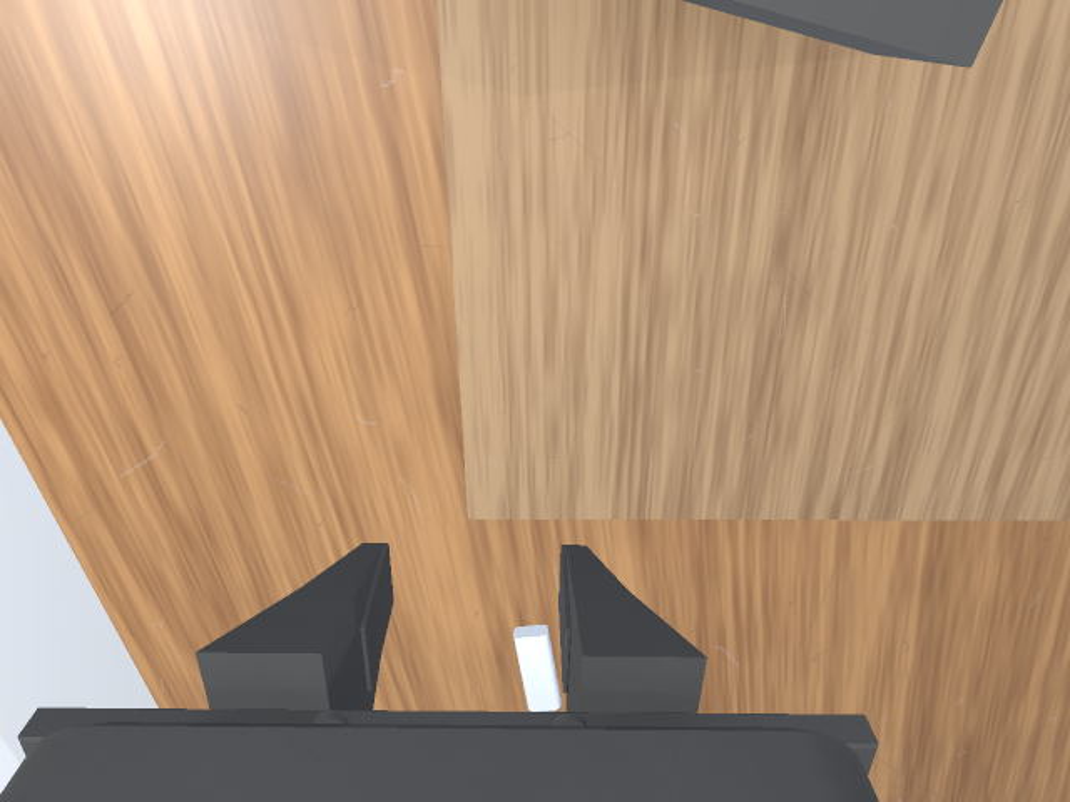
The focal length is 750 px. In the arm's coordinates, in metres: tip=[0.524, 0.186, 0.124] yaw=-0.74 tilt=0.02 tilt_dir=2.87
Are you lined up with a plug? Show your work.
Plug: at (537, 667)
Where the gripper would land: (498, 396)
Gap right in the image ≈ 0.014 m
Gap up in the image ≈ -0.112 m
Image right, in the arm's axes = (cos(yaw), sin(yaw)) = (cos(-0.74), sin(-0.74)) = (0.738, -0.674)
Image up, in the arm's axes = (-sin(yaw), cos(yaw)) = (0.674, 0.738)
Move = gap right × image right + gap up × image up = 0.014 × (0.738, -0.674) + (-0.112) × (0.674, 0.738) = (-0.065, -0.092) m
Goal = tip + move = (0.524, 0.186) + (-0.065, -0.092) = (0.459, 0.094) m
Length of the move = √((-0.065)² + (-0.092)²) = 0.113 m
Lined up (within 0.02 m)? 0.113 ≥ 0.02, so no
